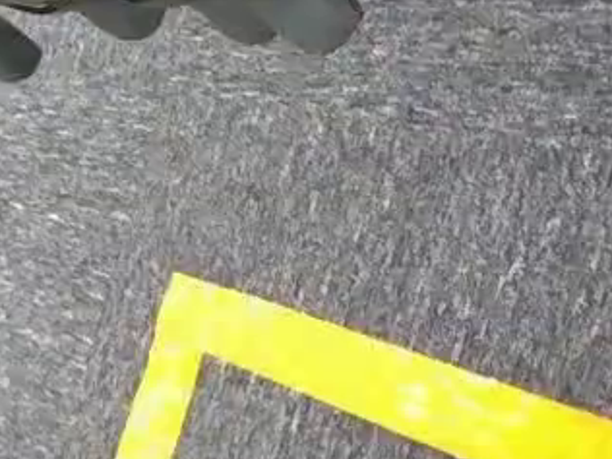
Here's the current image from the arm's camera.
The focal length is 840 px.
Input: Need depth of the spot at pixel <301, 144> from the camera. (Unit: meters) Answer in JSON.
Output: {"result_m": 0.694}
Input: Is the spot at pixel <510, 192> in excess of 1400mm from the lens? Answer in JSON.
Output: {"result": false}
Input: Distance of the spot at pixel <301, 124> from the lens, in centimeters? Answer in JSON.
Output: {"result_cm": 69.8}
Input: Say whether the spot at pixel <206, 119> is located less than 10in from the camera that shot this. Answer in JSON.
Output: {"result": false}
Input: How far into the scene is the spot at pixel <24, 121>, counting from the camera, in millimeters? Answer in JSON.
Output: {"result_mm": 881}
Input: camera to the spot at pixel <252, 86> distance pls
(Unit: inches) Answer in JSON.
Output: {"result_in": 28.8}
